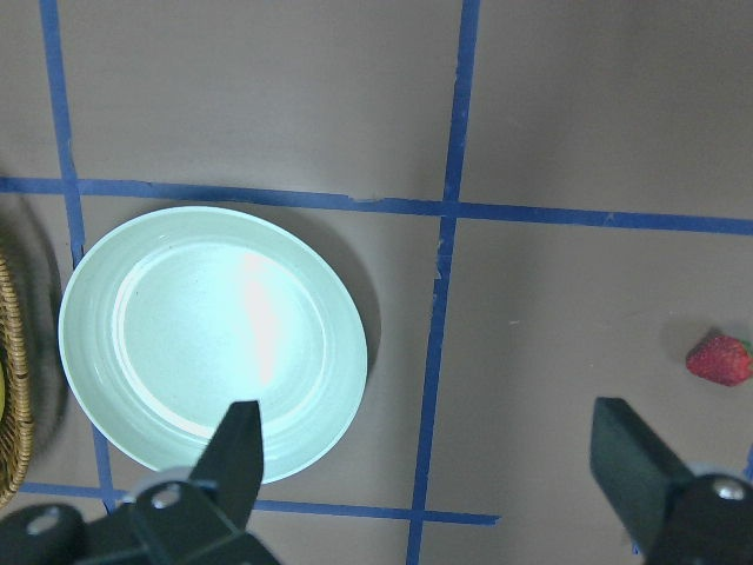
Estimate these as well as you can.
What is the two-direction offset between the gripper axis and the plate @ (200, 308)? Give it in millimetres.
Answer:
138 mm left, then 21 mm down
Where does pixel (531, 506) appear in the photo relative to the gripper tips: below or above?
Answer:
below
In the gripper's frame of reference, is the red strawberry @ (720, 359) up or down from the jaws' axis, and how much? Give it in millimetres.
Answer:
49 mm down
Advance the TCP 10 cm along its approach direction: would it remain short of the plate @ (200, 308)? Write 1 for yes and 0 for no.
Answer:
1
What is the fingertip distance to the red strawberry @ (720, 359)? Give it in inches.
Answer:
10.8 in
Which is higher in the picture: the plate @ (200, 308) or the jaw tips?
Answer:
the plate @ (200, 308)
